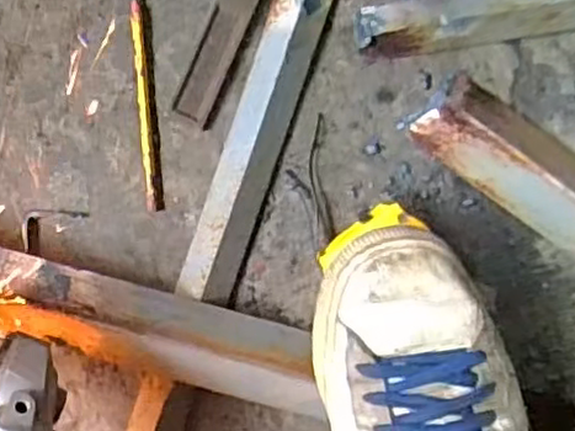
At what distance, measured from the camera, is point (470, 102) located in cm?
53.2

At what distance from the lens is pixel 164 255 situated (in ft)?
1.69

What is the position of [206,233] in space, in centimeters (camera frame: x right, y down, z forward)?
(-5.6, 1.2, 50.9)

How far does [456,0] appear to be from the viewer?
533mm

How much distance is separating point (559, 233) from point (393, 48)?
6.22 inches

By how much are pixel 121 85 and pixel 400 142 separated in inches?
7.42

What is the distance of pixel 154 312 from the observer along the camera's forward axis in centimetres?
47.6

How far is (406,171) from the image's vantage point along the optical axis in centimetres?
54.1

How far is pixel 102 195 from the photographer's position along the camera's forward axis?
1.657 ft

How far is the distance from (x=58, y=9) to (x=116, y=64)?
5.5 cm

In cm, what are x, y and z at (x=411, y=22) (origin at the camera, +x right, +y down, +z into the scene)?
(7.2, -12.1, 52.1)

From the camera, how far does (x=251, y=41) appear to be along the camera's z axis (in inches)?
20.46

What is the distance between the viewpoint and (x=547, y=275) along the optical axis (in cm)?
55.7

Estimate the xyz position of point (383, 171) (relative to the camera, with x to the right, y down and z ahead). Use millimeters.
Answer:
(58, -29, 540)

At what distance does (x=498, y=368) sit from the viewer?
45.9 centimetres

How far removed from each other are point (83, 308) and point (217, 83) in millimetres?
175

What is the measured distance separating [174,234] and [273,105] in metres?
0.11
